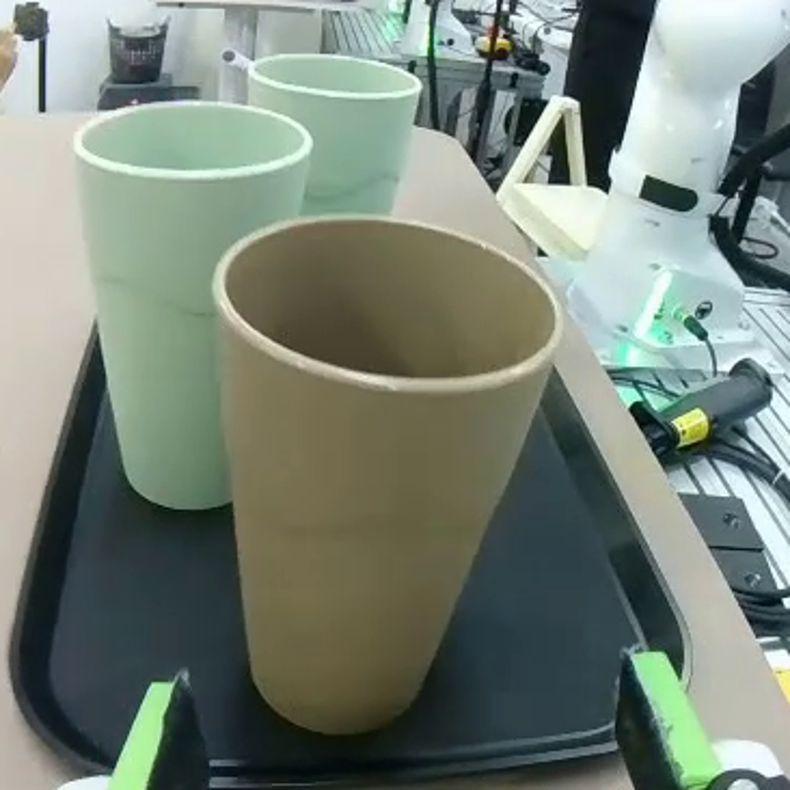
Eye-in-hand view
- the tan cup at (x=374, y=482) breadth: 0.07 metres
- the tan cup at (x=374, y=482) vs the mint cups at (x=186, y=298) farther: the mint cups
